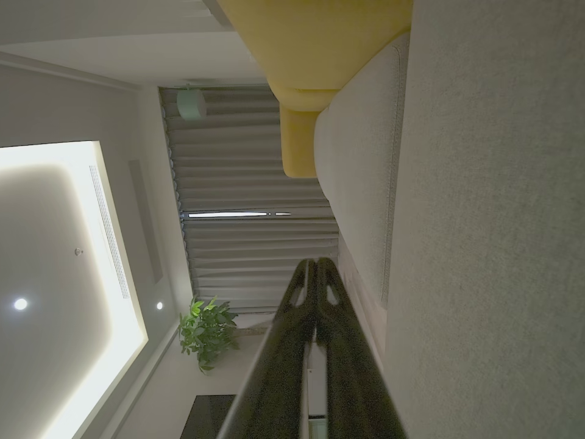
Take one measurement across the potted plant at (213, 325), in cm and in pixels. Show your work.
True span ~ 65.8 cm
Opposite edges: (182, 350), (230, 312)
Apparent span = sqrt((230 - 182)**2 + (350 - 312)**2) = 61 px
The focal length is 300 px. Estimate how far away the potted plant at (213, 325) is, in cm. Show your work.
Distance = focal length * true span / apparent span = 300 * 65.8 / 61 = 323.6 cm
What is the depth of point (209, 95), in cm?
333.4
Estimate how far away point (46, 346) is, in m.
2.23
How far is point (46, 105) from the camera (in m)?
2.14
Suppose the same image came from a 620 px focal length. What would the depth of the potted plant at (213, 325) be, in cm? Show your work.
Distance = focal length * true span / apparent span = 620 * 65.8 / 61 = 668.8 cm
